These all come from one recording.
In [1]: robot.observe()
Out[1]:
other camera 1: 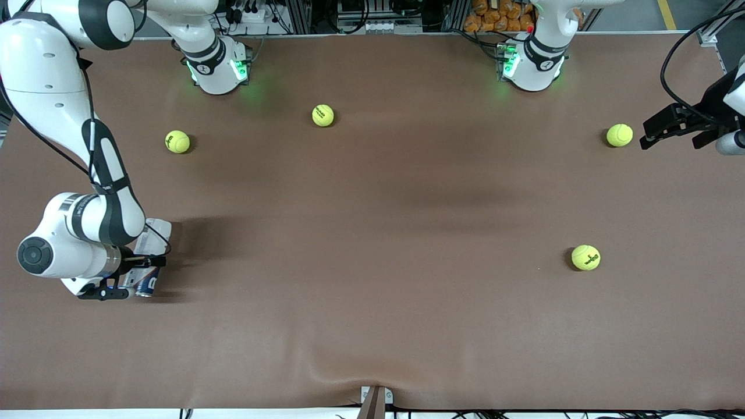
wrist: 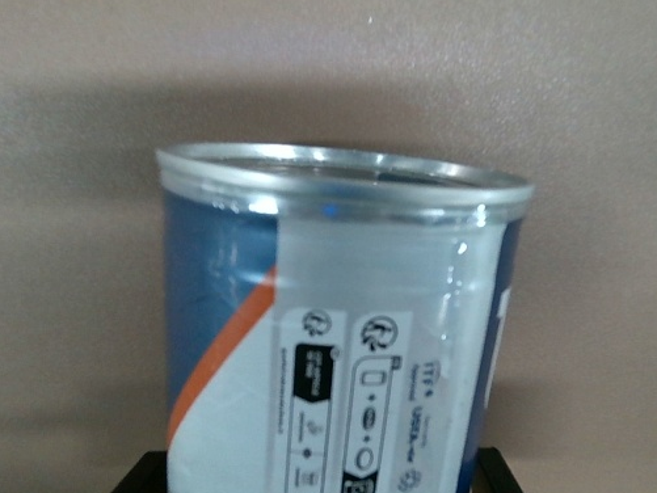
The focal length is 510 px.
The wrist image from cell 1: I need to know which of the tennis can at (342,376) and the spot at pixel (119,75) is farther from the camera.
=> spot at pixel (119,75)
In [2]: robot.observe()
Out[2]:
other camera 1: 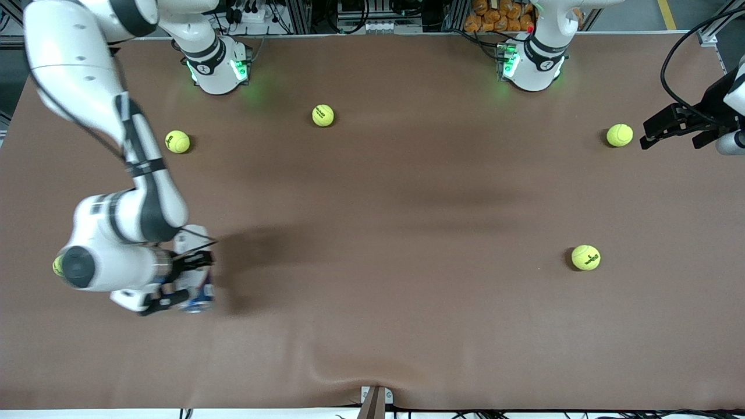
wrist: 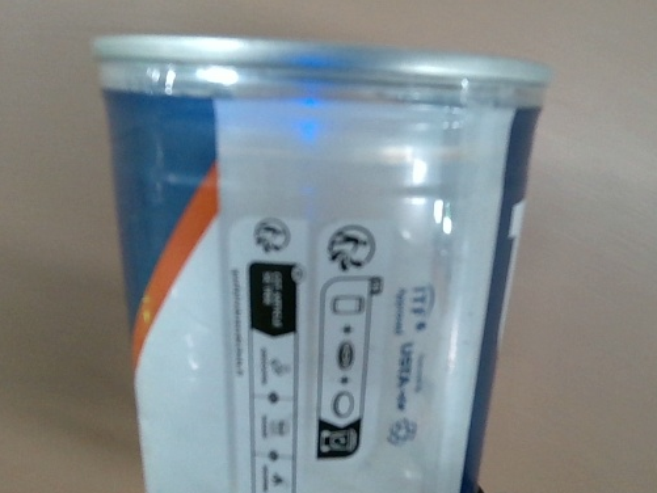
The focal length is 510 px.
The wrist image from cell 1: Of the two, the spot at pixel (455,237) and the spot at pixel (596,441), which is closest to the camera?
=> spot at pixel (455,237)
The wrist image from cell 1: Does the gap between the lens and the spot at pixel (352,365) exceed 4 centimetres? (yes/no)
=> Yes
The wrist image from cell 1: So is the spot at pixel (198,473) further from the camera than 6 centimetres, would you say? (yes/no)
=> Yes
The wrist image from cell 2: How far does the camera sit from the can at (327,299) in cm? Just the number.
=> 7.3
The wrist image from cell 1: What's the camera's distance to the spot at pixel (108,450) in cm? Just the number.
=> 16.8
